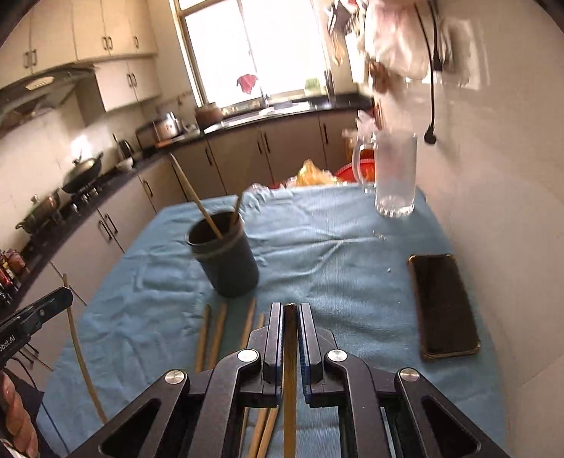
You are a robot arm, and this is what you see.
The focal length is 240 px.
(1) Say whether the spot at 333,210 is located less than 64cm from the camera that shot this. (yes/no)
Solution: Yes.
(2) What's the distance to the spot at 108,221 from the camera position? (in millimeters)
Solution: ~1004mm.
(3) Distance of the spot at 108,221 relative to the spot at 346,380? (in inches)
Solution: ~52.9in.
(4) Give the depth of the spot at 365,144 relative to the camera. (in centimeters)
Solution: ~39.2cm.
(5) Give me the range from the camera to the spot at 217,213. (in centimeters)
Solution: ~33.3cm.
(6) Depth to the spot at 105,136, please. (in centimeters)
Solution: ~142.6cm.
